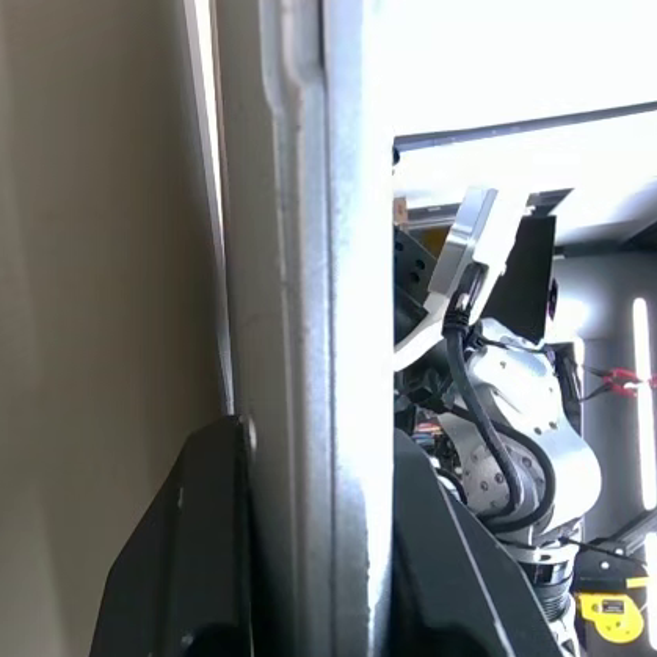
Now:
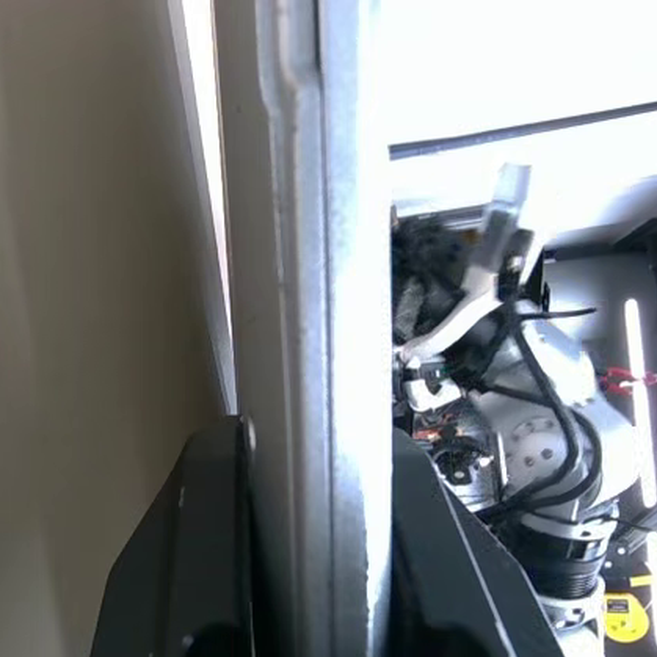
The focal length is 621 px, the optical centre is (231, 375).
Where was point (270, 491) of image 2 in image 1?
on the gripper
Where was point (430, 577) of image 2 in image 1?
on the gripper
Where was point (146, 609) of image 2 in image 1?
on the gripper
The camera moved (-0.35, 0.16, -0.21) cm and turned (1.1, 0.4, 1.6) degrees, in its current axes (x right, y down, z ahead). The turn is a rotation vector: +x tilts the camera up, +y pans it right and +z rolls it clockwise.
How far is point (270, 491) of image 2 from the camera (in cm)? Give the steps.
Match in image 1: it moves with the camera, so can't triangulate
Depth by eye ~ 6.4 cm
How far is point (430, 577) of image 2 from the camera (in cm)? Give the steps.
Match in image 1: it moves with the camera, so can't triangulate
Depth by eye ~ 6.2 cm
